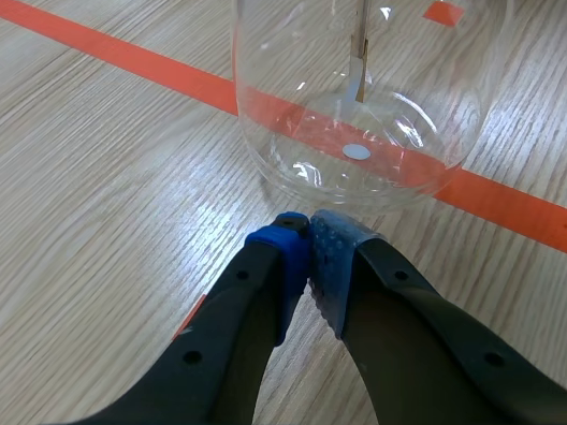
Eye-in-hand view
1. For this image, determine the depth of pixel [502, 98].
8 inches
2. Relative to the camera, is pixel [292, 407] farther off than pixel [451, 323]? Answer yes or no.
yes
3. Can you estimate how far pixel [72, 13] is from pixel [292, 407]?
11 inches
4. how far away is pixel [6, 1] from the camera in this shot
12 inches
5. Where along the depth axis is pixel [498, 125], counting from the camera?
8 inches
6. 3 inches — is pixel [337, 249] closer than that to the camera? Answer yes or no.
no
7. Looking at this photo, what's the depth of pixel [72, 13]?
11 inches
